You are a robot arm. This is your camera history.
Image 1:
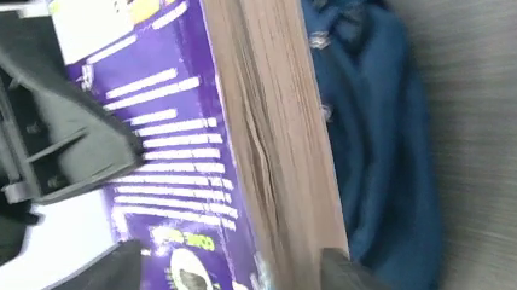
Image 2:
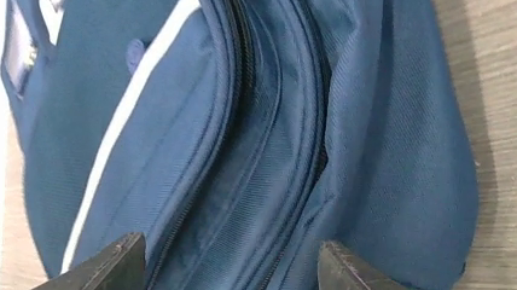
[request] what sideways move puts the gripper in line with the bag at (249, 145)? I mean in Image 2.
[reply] right: 0.7 cm
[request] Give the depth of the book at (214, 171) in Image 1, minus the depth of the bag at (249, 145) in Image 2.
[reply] -4.3 cm
